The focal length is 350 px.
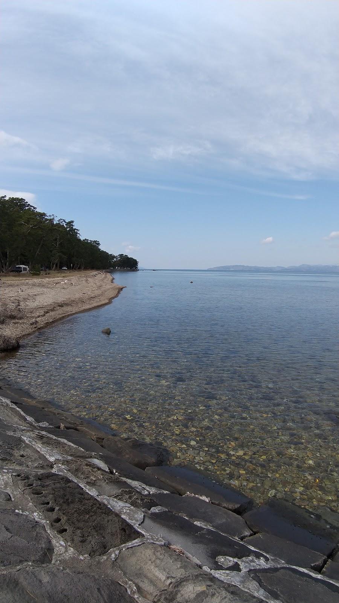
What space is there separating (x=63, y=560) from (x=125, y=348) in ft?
57.4

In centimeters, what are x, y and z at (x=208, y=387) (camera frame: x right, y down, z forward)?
(158, 349, 1422)

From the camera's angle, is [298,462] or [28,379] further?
[28,379]

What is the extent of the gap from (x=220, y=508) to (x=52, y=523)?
3.14 m

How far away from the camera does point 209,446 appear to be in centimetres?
952

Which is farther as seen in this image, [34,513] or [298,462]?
[298,462]

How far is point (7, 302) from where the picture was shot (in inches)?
1264

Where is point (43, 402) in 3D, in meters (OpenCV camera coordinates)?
(-4.44, 3.54, 12.32)

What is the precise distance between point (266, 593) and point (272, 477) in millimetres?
4249

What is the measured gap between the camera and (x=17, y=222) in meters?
76.6

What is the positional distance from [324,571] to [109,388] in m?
10.0

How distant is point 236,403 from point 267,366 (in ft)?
18.3

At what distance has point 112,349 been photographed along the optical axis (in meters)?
21.3

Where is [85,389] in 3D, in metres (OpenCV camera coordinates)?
(-3.36, 3.52, 14.00)

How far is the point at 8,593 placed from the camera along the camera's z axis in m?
3.40

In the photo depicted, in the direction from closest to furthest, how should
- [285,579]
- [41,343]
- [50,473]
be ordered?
[285,579]
[50,473]
[41,343]

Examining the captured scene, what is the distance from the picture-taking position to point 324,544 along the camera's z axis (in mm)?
5961

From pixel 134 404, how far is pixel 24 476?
6546 millimetres

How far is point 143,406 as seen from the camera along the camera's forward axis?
480 inches

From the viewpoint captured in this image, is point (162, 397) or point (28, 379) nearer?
point (162, 397)

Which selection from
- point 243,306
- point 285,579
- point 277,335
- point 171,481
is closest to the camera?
point 285,579

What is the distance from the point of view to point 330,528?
6.47 metres

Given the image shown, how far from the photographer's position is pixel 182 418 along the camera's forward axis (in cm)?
1127
